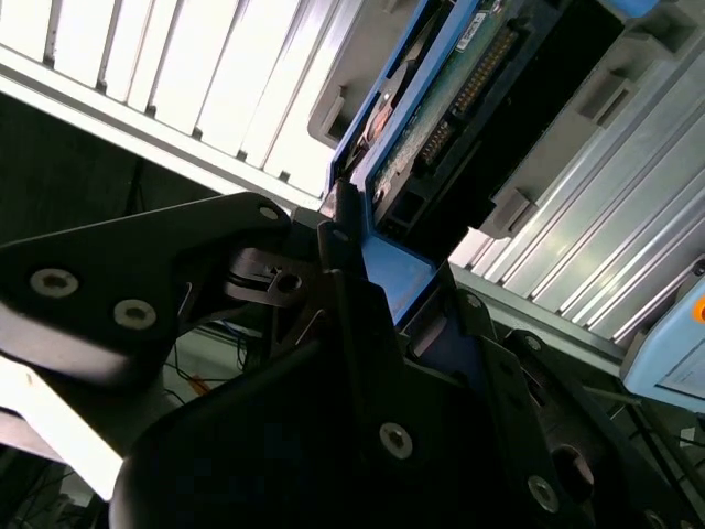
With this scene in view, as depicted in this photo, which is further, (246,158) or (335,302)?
(246,158)

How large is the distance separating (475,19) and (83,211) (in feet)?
4.611

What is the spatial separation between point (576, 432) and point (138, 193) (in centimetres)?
132.3

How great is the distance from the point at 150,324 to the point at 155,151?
0.345 meters

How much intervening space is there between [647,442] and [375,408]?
1.843 metres

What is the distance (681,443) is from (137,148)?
2.221 m

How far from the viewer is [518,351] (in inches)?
4.70

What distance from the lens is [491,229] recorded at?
398 mm

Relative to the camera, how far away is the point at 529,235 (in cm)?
41.1

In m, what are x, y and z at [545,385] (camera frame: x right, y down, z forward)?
(0.050, 0.032, 0.111)

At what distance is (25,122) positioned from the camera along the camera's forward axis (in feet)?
3.728

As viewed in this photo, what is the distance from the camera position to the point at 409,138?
13.8 centimetres

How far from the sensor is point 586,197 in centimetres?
39.1

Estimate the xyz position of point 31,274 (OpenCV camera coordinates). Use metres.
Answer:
(-0.049, 0.002, 0.067)

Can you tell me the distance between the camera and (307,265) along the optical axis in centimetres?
11.0

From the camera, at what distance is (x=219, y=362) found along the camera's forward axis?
1.381 metres

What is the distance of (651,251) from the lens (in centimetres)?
42.0

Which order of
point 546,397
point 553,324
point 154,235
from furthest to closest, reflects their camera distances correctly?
point 553,324 → point 546,397 → point 154,235

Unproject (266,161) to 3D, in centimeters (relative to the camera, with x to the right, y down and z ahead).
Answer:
(-7.3, -8.7, 37.6)

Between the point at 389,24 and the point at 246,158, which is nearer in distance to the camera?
the point at 389,24

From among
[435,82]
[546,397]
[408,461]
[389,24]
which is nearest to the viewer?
[408,461]
